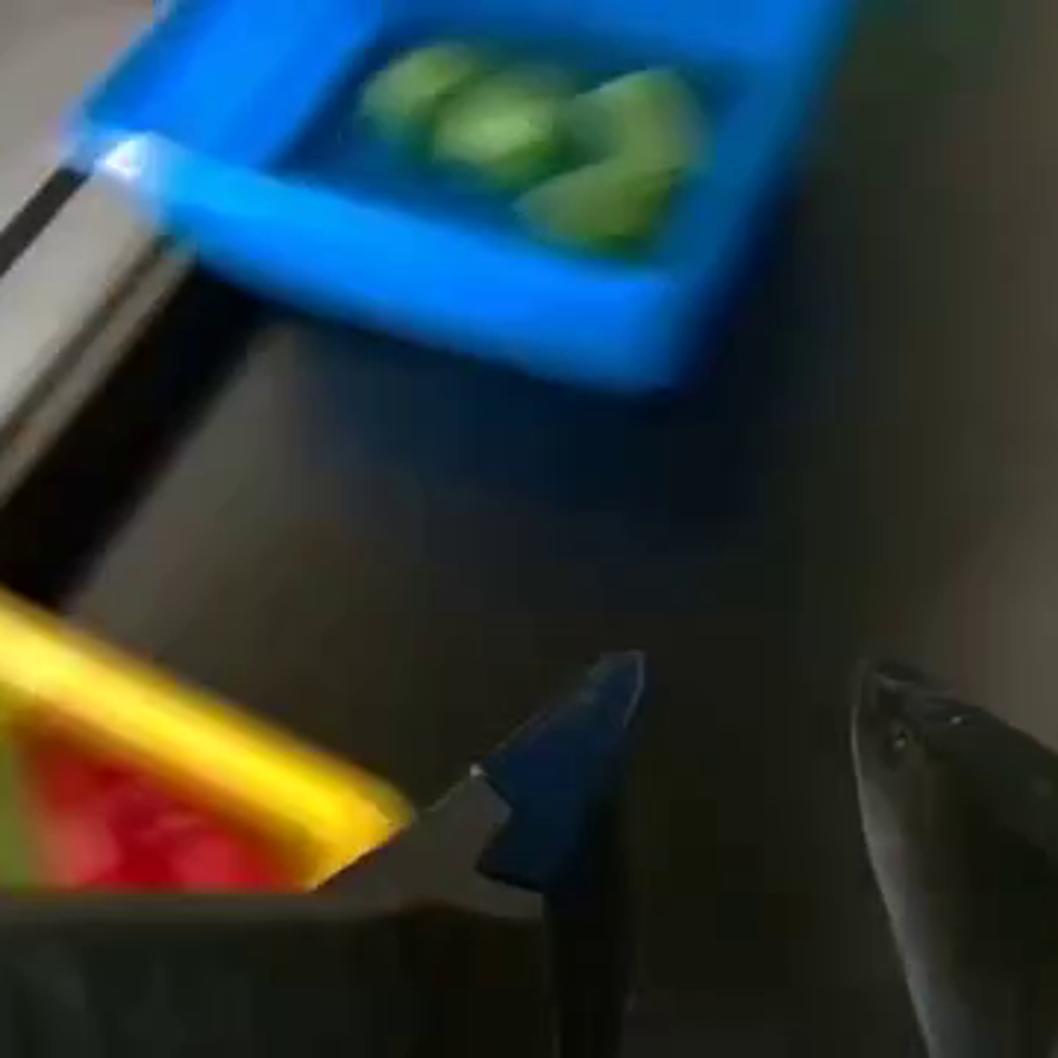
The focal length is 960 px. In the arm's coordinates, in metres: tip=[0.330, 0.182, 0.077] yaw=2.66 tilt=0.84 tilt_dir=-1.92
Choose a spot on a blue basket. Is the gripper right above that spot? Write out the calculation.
Blue basket: at (465, 163)
Going straight down, the gripper lands at: (794, 835)
Error right in the image ~ -0.076 m
Error up in the image ~ 0.174 m
Image right, in the arm's axes = (cos(yaw), sin(yaw)) = (cos(2.66), sin(2.66)) = (-0.886, 0.463)
Image up, in the arm's axes = (-sin(yaw), cos(yaw)) = (-0.463, -0.886)
Move = error right * image right + error up * image up = -0.076 * (-0.886, 0.463) + 0.174 * (-0.463, -0.886) = (-0.013, -0.189) m
Goal = tip + move = (0.330, 0.182) + (-0.013, -0.189) = (0.317, -0.007) m
Length of the move = sqrt((-0.013)**2 + (-0.189)**2) = 0.189 m
Lined up (within 0.02 m)? 0.189 >= 0.02, so no
